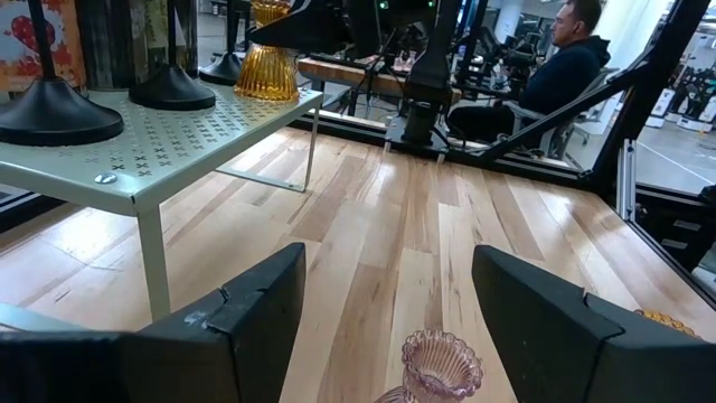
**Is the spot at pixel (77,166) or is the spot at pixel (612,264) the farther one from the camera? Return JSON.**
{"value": "spot at pixel (612,264)"}

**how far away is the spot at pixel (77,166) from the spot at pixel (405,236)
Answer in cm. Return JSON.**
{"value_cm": 34.6}

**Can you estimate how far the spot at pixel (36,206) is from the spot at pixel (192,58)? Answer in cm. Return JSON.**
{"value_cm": 23.0}

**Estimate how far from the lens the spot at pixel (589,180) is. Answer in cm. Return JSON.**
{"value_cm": 73.1}

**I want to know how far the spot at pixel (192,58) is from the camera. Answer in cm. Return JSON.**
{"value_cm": 41.2}

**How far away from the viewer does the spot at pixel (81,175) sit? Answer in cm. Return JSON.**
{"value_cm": 19.6}

